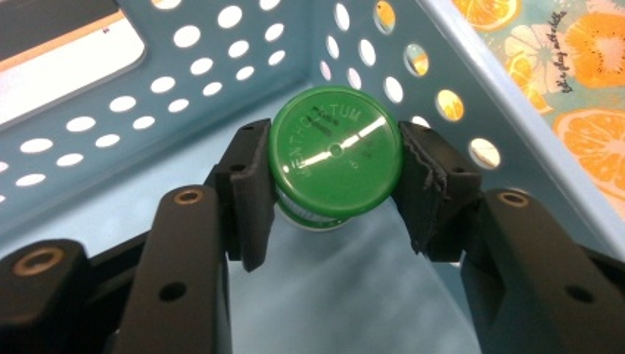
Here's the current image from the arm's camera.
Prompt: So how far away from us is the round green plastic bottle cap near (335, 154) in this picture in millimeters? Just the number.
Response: 85

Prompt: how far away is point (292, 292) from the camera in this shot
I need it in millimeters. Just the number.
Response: 134

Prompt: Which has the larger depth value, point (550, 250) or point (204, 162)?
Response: point (204, 162)

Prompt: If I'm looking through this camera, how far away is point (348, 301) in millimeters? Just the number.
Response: 135

